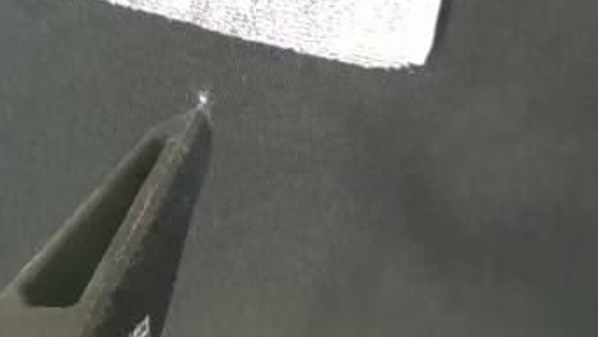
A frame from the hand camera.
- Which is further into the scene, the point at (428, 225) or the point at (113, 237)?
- Probably the point at (428, 225).
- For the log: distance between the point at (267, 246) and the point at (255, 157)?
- They're about 4.1 cm apart.
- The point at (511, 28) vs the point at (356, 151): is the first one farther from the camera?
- Nope
